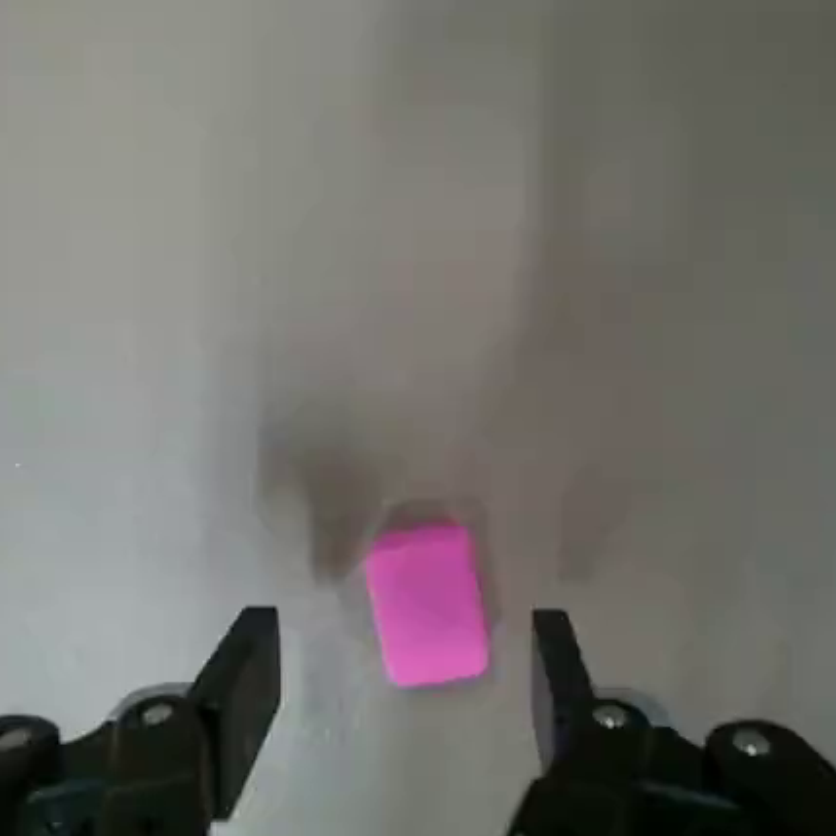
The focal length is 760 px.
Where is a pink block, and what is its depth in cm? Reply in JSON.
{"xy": [419, 570], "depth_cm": 16.6}
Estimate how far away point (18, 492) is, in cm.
17.9
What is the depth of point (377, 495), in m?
0.17
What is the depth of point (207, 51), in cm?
16.1
